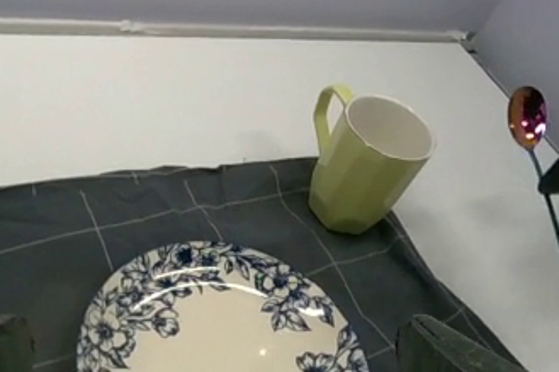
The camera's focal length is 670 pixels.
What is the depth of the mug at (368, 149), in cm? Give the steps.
Actual size ≈ 12.2 cm
Edge pixels: (346, 232), (382, 97)
Size in pixels = sqrt((382 - 346)^2 + (232 - 97)^2) = 140 px
Depth = focal length * actual size / size in pixels = 670 * 12.2 / 140 = 58.4 cm
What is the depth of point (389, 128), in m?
0.579
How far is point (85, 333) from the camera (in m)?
0.445
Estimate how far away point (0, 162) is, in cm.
54.0
